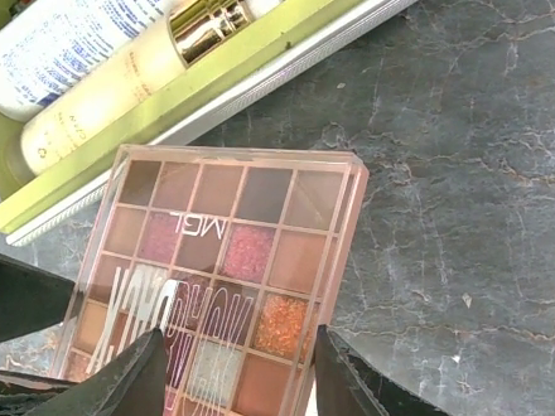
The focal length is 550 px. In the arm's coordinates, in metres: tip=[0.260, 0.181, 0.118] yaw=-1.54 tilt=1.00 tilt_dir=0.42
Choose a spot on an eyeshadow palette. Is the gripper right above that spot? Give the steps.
Eyeshadow palette: pixel (213, 261)
Where the gripper would land: (256, 339)
Gap right in the image ≈ -0.018 m
Gap up in the image ≈ 0.024 m
Image right, in the arm's axes = (cos(yaw), sin(yaw)) = (cos(-1.54), sin(-1.54)) = (0.031, -1.000)
Image up, in the arm's axes = (-sin(yaw), cos(yaw)) = (1.000, 0.031)
Move = gap right × image right + gap up × image up = -0.018 × (0.031, -1.000) + 0.024 × (1.000, 0.031) = (0.023, 0.019) m
Goal = tip + move = (0.260, 0.181) + (0.023, 0.019) = (0.283, 0.200) m
Length of the move = √(0.023² + 0.019²) = 0.030 m
Lined up (within 0.02 m)? 0.030 ≥ 0.02, so no
